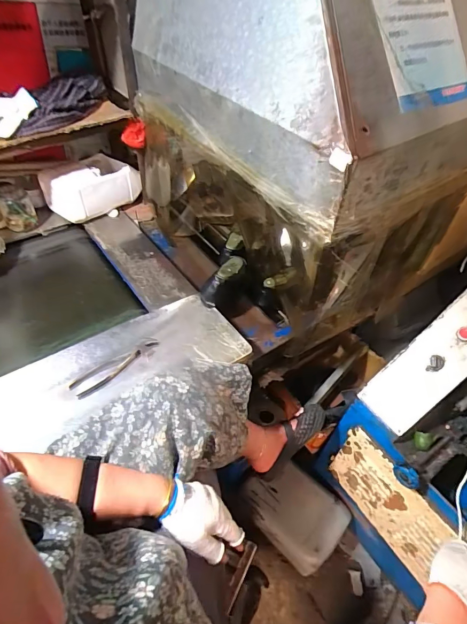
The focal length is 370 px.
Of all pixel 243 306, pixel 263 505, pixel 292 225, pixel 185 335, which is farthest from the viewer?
pixel 263 505

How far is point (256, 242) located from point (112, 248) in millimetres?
420

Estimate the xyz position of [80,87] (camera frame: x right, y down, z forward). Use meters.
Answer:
(-0.401, -0.590, 0.979)

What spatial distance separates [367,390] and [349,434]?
15.9 centimetres

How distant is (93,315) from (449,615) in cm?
83.0

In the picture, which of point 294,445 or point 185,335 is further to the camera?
point 294,445

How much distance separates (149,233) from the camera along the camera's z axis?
3.986ft

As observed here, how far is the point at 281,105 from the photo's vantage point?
24.77 inches

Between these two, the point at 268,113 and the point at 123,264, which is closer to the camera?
the point at 268,113

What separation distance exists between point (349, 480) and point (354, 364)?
1.240 ft

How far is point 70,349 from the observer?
0.790m

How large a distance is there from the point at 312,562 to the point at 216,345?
747 mm

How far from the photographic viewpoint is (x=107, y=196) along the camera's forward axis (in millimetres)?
1129

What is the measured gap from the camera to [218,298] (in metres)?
1.063

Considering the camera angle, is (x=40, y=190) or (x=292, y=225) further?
(x=40, y=190)

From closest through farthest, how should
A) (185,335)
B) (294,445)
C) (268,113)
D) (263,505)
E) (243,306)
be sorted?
(268,113), (185,335), (294,445), (243,306), (263,505)

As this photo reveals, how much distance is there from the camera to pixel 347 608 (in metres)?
1.164

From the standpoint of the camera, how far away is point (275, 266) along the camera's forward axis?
104.1cm

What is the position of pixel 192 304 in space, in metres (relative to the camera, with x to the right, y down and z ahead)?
(-0.100, -0.019, 0.911)

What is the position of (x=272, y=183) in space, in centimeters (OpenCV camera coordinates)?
(7.6, -24.6, 71.6)

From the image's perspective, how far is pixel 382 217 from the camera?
2.338 ft

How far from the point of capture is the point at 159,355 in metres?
0.807

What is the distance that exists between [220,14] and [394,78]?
0.337 meters
